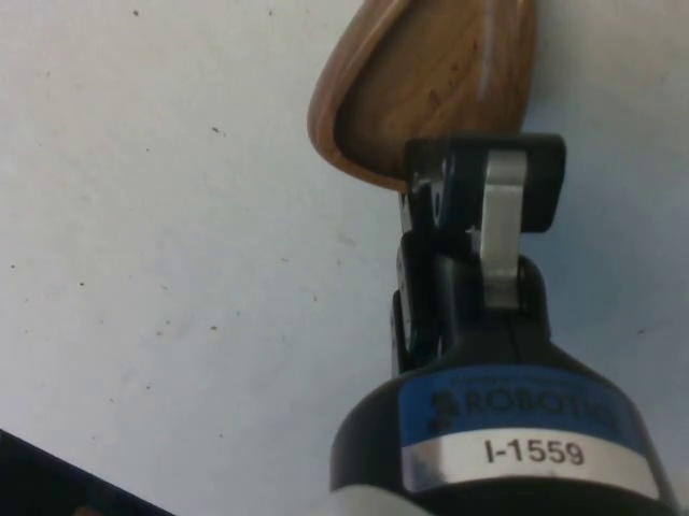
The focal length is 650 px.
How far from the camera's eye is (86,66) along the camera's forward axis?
1.030 ft

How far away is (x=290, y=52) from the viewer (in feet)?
0.928

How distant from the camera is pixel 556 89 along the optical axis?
0.869ft

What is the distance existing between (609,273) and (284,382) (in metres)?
0.223

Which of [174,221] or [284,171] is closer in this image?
[284,171]

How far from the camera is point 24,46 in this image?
0.316 meters

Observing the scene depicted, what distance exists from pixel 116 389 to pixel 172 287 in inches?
5.55

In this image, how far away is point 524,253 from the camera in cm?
32.3

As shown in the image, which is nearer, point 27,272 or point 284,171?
point 284,171

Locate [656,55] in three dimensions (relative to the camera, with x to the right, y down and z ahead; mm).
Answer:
(116, -80, 247)

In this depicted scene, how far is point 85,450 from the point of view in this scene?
1.905 feet

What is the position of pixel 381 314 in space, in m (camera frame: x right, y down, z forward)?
(0.020, 0.026, 0.376)

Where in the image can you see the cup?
[431, 81]

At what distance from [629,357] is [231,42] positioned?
0.256 metres

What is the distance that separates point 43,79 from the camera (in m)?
0.325

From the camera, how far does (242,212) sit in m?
0.351

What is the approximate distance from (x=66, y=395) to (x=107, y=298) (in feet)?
0.466
